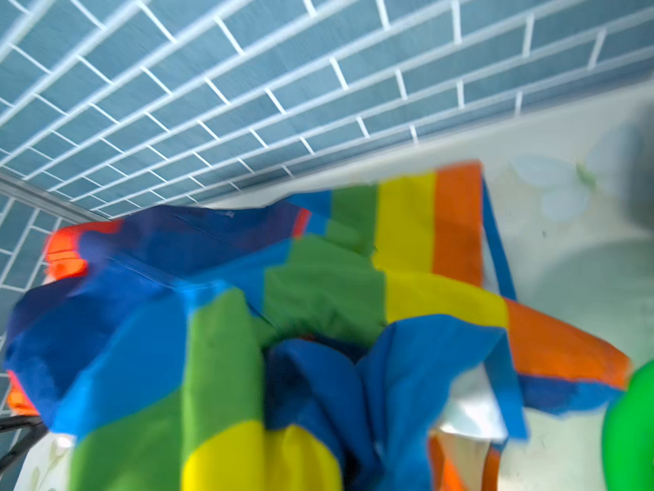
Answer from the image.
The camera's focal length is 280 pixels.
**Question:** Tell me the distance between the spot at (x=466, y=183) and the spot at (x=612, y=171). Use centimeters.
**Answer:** 12.5 cm

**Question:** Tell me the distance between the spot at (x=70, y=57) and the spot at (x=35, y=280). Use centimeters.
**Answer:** 50.0 cm

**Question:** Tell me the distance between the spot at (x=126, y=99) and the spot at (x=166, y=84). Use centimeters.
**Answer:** 7.5 cm

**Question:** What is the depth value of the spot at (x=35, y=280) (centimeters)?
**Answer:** 59.8 cm

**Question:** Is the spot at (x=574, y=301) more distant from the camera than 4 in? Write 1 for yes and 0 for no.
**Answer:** 1

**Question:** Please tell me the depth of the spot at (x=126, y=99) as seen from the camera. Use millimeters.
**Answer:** 386 mm

